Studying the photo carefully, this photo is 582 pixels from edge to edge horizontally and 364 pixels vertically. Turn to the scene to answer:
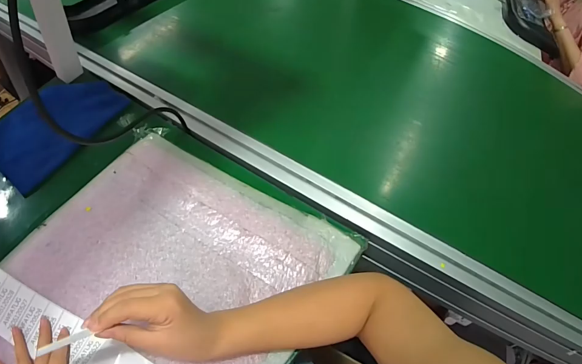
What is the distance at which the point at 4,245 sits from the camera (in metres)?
0.389

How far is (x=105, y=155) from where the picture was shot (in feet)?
1.609

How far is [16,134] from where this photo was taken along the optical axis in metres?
0.482

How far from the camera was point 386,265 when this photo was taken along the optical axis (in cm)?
49.8

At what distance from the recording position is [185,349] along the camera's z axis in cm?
29.8

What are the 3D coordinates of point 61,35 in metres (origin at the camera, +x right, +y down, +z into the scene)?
(-0.382, -0.240, 0.509)

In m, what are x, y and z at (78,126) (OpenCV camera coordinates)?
(-0.314, -0.076, 0.490)

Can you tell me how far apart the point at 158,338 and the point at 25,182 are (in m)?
0.347

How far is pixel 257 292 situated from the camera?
1.337ft

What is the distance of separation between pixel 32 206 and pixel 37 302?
149mm

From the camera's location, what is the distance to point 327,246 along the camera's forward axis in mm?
450

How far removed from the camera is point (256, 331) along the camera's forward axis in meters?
0.331

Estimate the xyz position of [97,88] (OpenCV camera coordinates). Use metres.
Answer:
(-0.323, -0.154, 0.558)

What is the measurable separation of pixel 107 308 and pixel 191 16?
69.9cm

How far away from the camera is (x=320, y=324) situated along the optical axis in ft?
1.168
